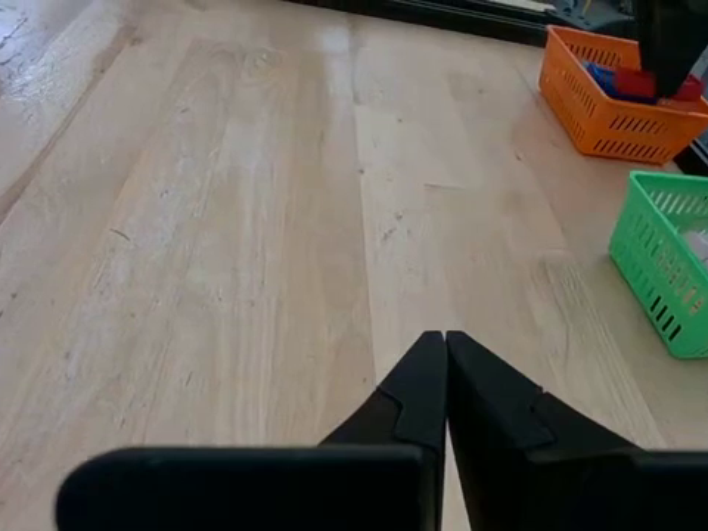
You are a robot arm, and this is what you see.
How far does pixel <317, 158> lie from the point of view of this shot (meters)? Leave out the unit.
0.34

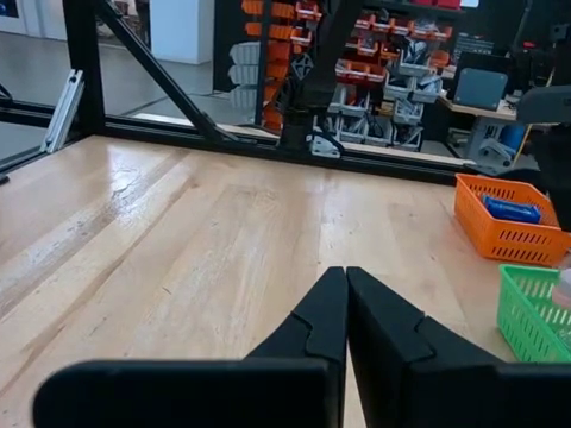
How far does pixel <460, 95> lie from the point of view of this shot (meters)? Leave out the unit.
1.94

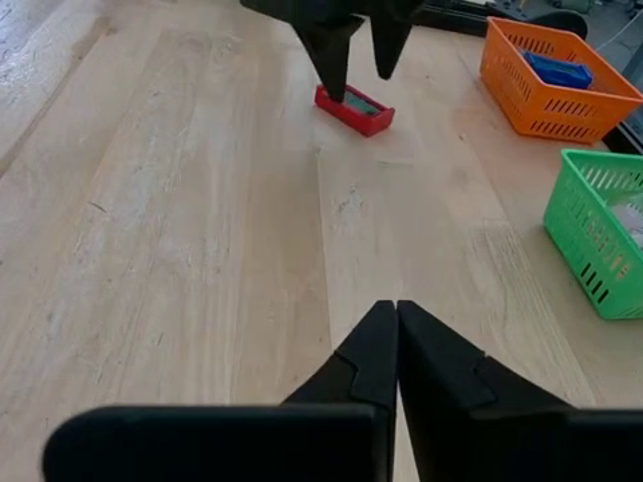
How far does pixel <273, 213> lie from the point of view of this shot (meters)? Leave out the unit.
0.28

